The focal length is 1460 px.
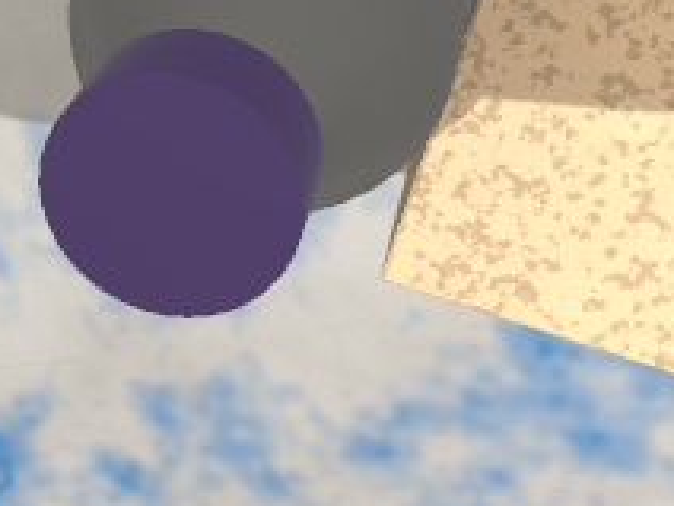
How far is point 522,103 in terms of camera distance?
255 mm

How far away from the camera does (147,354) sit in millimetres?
370

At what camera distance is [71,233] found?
163 mm

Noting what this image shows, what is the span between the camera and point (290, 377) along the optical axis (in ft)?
1.202

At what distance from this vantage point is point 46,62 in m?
0.334
